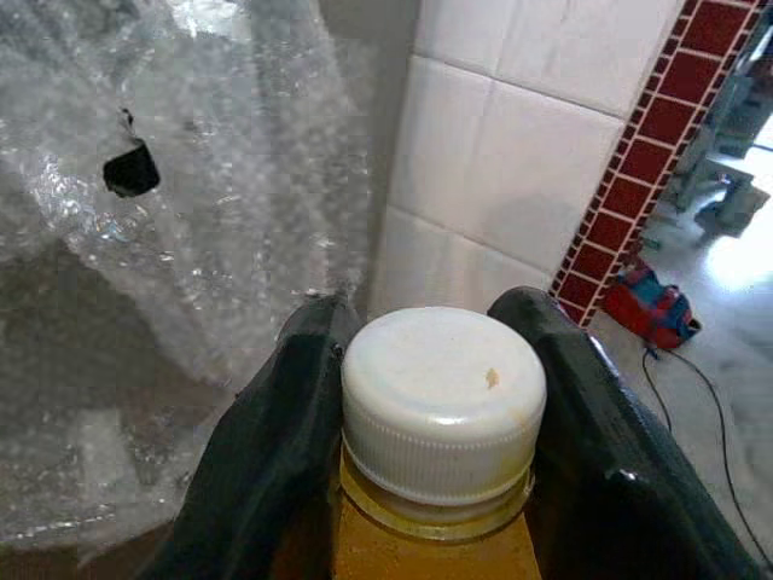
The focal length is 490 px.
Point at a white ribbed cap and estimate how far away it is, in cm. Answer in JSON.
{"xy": [443, 386], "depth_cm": 6.4}
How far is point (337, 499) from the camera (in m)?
0.064
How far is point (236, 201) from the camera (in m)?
0.258
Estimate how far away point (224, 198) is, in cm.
25.0
